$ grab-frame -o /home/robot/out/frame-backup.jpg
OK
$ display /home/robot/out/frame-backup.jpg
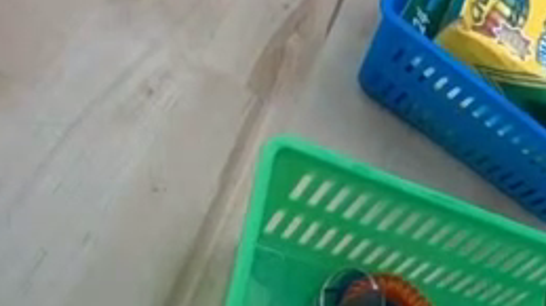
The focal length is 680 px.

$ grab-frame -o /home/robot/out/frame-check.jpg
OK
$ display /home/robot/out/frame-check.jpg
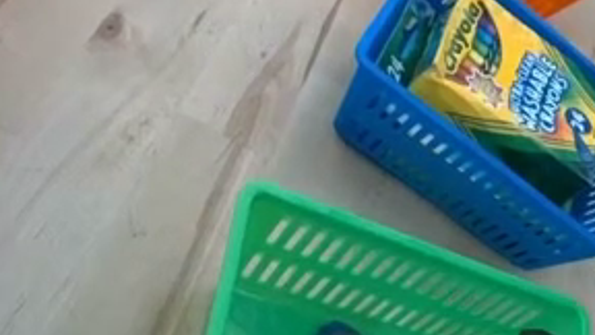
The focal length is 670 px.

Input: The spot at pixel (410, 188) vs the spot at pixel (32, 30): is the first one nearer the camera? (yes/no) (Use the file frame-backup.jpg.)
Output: Yes.
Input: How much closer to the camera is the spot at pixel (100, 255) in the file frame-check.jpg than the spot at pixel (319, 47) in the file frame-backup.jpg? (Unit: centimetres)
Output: 7.9 centimeters.
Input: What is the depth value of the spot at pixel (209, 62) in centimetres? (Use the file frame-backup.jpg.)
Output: 29.8 centimeters.
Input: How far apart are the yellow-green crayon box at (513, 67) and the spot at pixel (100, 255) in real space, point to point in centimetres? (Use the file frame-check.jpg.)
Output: 20.1 centimeters.
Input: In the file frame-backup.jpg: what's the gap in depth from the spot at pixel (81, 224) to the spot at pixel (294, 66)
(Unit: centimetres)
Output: 6.5 centimeters.
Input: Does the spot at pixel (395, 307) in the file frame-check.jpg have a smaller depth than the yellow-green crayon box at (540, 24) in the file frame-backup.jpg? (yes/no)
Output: Yes.
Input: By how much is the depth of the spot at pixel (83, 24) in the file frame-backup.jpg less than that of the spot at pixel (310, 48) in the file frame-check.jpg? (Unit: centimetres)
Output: 5.2 centimeters.
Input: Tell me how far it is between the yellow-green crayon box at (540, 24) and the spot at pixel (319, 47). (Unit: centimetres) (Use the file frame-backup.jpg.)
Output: 10.5 centimeters.
